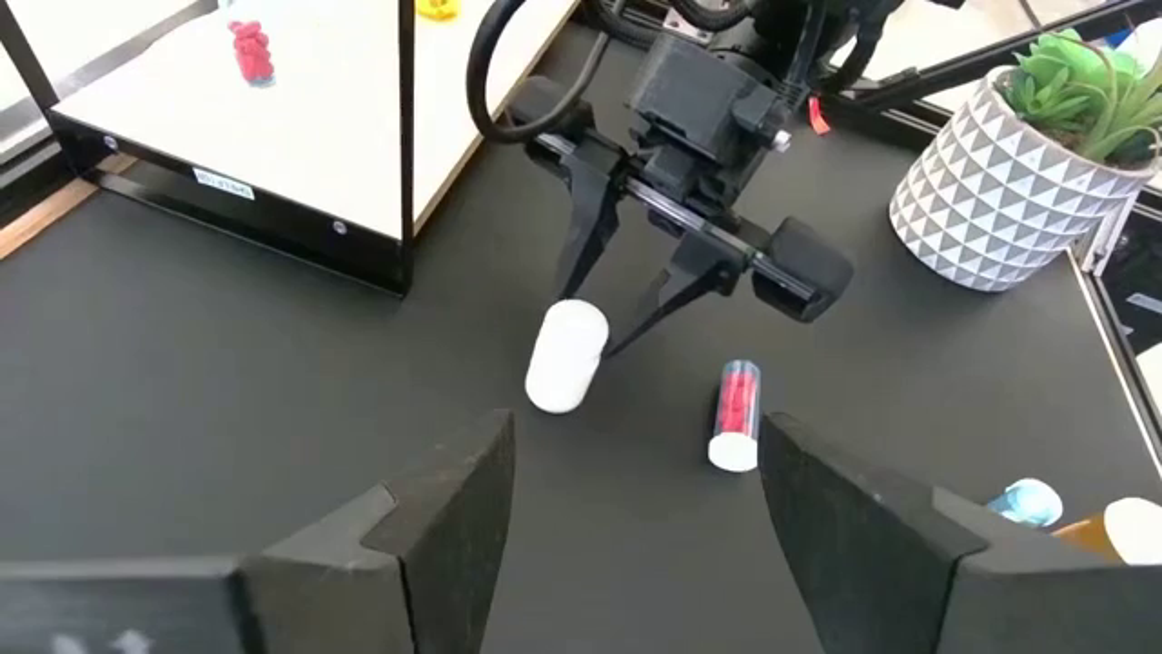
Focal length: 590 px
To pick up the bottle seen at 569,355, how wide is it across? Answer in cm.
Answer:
3.6 centimetres, roughly.
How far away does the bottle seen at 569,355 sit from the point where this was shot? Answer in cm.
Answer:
The depth is 28.3 centimetres.
